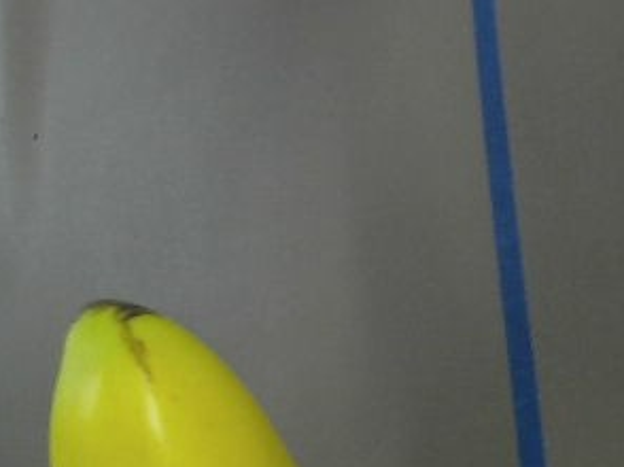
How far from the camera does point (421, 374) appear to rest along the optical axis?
399mm

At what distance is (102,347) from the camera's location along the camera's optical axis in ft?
0.503

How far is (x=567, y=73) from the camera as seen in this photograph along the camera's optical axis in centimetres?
39.8

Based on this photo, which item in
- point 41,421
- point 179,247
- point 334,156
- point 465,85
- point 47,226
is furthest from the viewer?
point 47,226

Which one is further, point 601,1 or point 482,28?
point 482,28

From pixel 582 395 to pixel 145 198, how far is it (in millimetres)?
270

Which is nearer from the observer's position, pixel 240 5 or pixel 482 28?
pixel 482 28

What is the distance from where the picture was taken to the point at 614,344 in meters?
0.356

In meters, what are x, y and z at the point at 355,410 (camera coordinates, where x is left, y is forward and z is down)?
(-0.019, 0.414, 0.075)

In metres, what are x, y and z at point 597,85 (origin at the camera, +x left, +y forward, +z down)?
(-0.107, 0.389, -0.055)

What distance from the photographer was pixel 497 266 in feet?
1.288

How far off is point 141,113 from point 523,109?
0.773 ft

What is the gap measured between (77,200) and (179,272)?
0.349 feet

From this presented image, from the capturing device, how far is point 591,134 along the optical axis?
0.385 meters

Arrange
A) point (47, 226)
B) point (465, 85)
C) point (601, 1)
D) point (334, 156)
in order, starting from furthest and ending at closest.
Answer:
point (47, 226), point (334, 156), point (465, 85), point (601, 1)

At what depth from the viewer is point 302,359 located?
439 millimetres

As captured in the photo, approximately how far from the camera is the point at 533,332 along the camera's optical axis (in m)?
0.375

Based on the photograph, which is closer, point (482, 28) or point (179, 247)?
point (482, 28)

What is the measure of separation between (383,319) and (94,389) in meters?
0.277

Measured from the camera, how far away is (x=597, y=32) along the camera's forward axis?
0.395 m

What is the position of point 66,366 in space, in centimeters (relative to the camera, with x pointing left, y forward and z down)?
(4.1, 15.8, 2.2)

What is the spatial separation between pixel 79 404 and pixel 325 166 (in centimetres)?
31.9

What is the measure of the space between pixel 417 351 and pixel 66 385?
263mm
